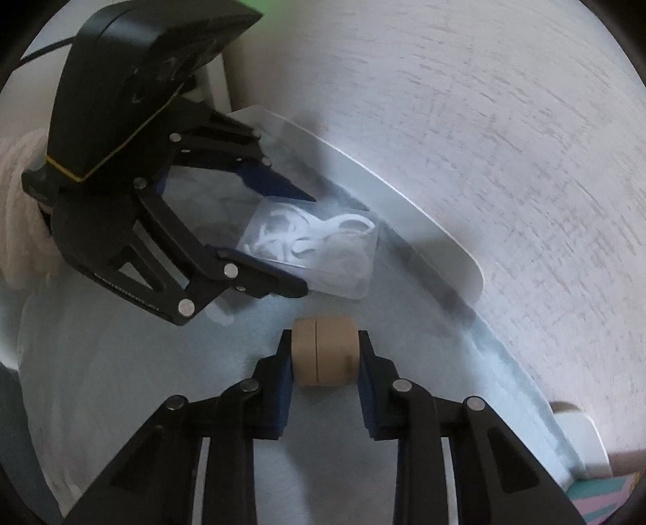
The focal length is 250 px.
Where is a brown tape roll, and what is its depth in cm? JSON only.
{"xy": [325, 349], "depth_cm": 10.5}
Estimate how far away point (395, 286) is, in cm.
16.9
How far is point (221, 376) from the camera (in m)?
0.134
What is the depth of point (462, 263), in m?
0.133
